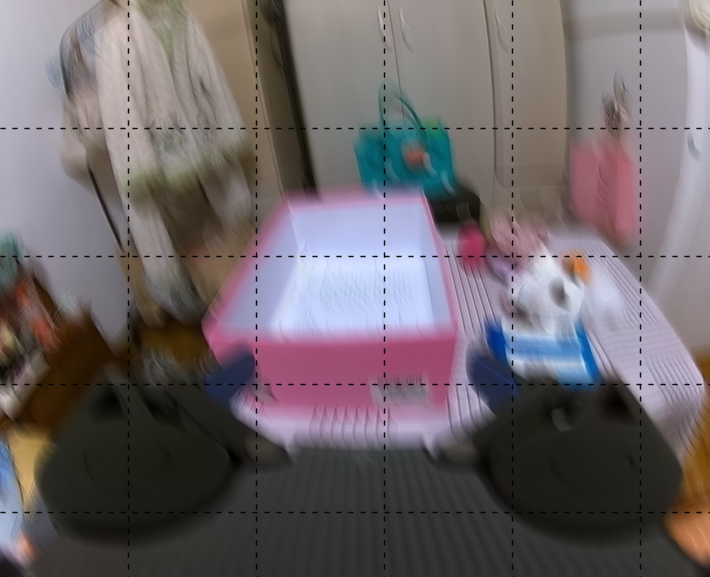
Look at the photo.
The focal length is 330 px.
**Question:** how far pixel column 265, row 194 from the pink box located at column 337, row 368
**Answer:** Around 47.9 inches, point to point.

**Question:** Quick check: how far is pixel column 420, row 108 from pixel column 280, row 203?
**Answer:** Roughly 27.1 inches in a straight line.

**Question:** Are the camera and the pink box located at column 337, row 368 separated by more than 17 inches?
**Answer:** nope

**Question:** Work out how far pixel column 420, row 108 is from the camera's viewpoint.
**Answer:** Estimated at 41.3 inches.

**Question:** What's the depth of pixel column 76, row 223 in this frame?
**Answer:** Roughly 39.3 inches from the viewpoint.

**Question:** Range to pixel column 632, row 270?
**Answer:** Roughly 31.6 inches from the viewpoint.

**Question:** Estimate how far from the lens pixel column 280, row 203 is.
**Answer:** Estimated at 53.4 inches.

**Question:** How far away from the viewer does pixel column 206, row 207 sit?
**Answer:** About 52.1 inches.

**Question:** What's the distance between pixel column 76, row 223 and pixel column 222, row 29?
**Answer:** About 38.8 inches, straight-line.

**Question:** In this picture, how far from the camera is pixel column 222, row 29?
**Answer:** It's roughly 36.6 inches from the lens.

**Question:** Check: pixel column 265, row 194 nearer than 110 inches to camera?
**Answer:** yep

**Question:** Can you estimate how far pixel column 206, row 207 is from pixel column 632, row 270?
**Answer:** About 65.5 inches, straight-line.

